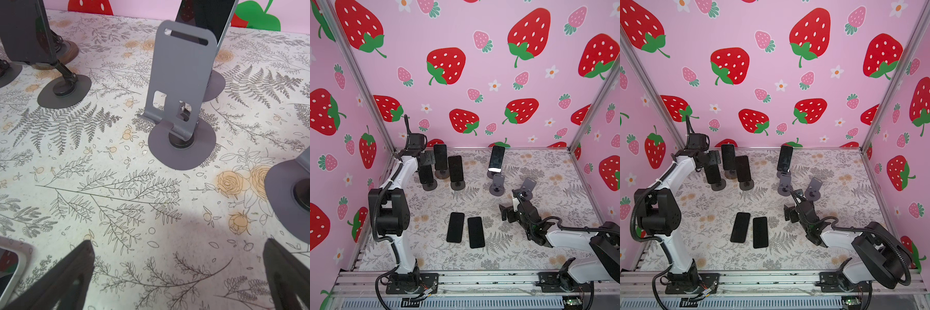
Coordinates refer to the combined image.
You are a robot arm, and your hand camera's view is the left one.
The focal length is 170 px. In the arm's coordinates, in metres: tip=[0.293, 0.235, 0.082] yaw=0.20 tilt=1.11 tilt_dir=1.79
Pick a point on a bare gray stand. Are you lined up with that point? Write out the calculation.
Bare gray stand: at (182, 80)
Going straight down, the gripper lands at: (181, 264)
Offset right in the picture ≈ 0.006 m
Offset up in the picture ≈ 0.121 m
Picture right, in the arm's axes = (cos(yaw), sin(yaw)) = (cos(0.20), sin(0.20)) = (0.980, 0.199)
Picture up, in the arm's axes = (-sin(yaw), cos(yaw)) = (-0.199, 0.980)
Move = offset right * picture right + offset up * picture up = 0.006 * (0.980, 0.199) + 0.121 * (-0.199, 0.980) = (-0.018, 0.120) m
Target = tip + move = (0.293, 0.235) + (-0.018, 0.120) = (0.275, 0.355) m
Distance to move = sqrt((-0.018)^2 + 0.120^2) = 0.121 m
Lined up (within 0.02 m)? 0.121 >= 0.02, so no
